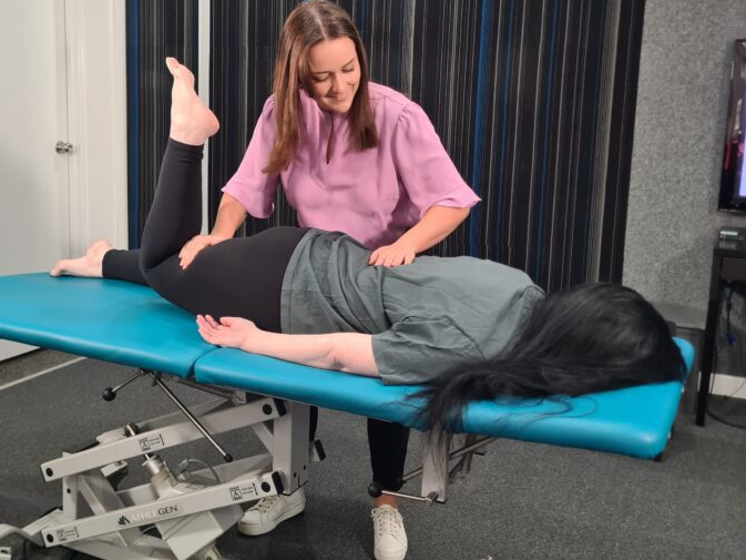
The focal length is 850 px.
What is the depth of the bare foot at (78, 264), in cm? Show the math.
Edges: (51, 275), (110, 245)
Physical size ≈ 18.8 cm
Size in the image = √((110 - 51)² + (275 - 245)²) = 66 px
Distance = focal length · physical size / size in the image = 850 · 18.8 / 66 = 242.1 cm
